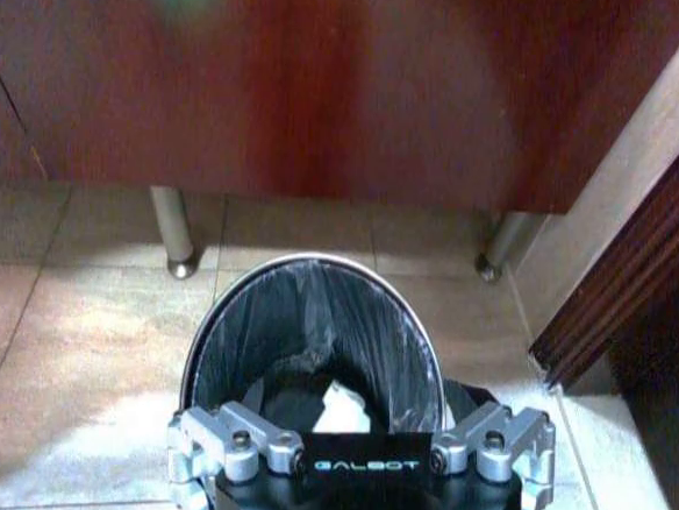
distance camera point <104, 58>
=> ~40 cm
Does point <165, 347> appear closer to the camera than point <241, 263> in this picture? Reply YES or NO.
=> YES
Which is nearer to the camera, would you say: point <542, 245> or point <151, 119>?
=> point <151, 119>
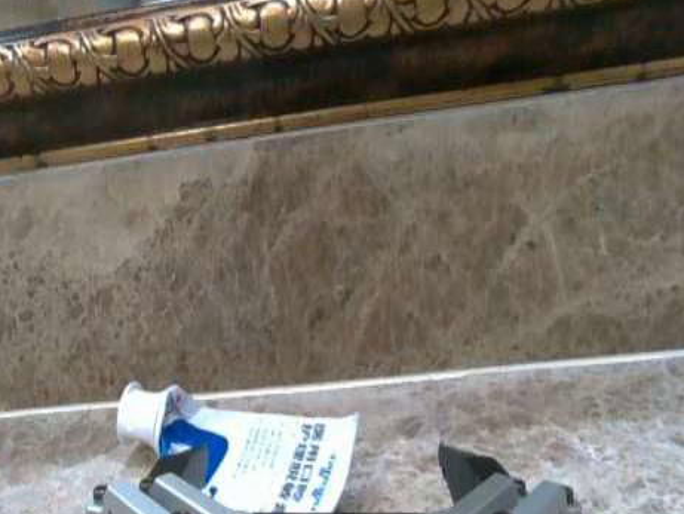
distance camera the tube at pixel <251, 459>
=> ~24 cm
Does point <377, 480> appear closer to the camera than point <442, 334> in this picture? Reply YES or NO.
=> YES
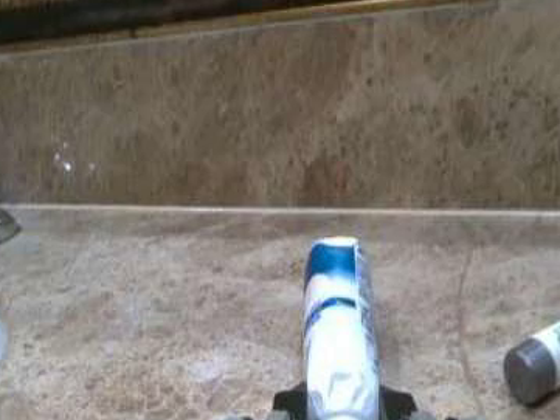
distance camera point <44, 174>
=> ~56 cm
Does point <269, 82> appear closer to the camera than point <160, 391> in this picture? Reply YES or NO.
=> NO
